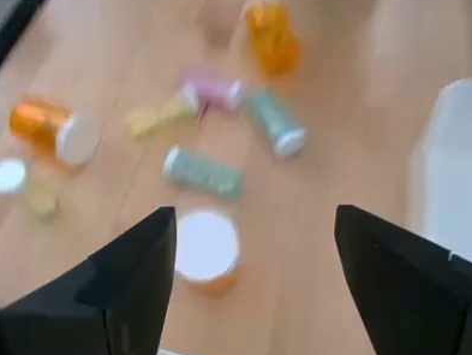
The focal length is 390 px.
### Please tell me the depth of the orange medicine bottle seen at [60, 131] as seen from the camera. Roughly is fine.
32 cm

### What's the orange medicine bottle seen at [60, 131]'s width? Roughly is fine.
4 cm

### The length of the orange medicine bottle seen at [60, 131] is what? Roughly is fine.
8 cm

